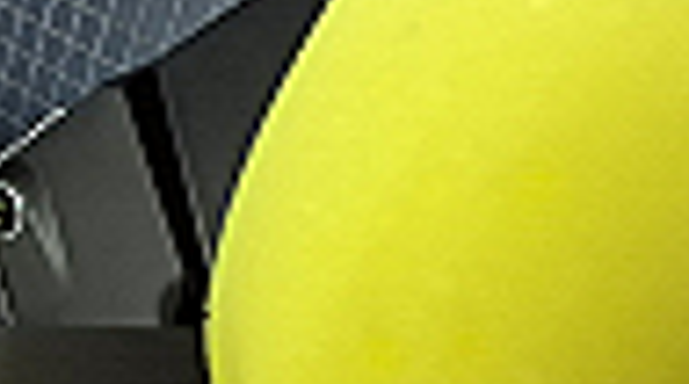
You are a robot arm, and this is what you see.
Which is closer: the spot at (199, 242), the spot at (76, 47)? the spot at (199, 242)
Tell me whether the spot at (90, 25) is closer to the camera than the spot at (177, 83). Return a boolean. false
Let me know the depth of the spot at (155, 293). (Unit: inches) approximately 20.2 inches
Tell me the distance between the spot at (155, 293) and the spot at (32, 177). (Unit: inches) approximately 7.0 inches
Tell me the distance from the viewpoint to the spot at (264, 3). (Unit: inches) approximately 20.6 inches
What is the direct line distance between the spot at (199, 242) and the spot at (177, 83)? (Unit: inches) approximately 5.8 inches
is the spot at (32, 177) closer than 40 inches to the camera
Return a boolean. true
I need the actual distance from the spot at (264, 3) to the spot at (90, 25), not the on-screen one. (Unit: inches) approximately 18.0 inches
